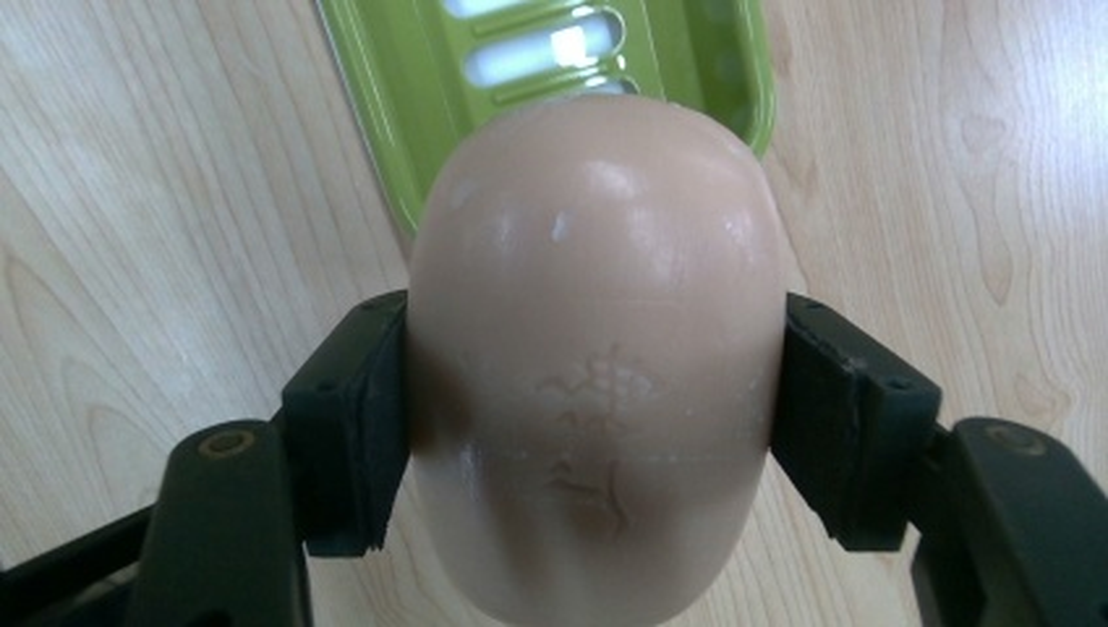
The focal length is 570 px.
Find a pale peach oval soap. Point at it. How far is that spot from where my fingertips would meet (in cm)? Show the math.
Where the fingertips would meet: pixel (597, 346), depth ≈ 11.2 cm
Pale peach oval soap: pixel (597, 291), depth ≈ 7.3 cm
Forward = object depth - fingertip depth = 7.3 - 11.2 = -3.9 cm
Right of the fingertips ≈ -0.3 cm
Down from the fingertips ≈ -0.9 cm
Total distance = sqrt(forward^2 + right^2 + down^2) = sqrt((-3.9)^2 + (-0.3)^2 + (-0.9)^2) = 4.0 cm
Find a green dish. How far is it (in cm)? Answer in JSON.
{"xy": [448, 61], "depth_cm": 14.8}
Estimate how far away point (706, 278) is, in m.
0.07
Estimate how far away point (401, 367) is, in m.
0.09
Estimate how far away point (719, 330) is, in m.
0.08
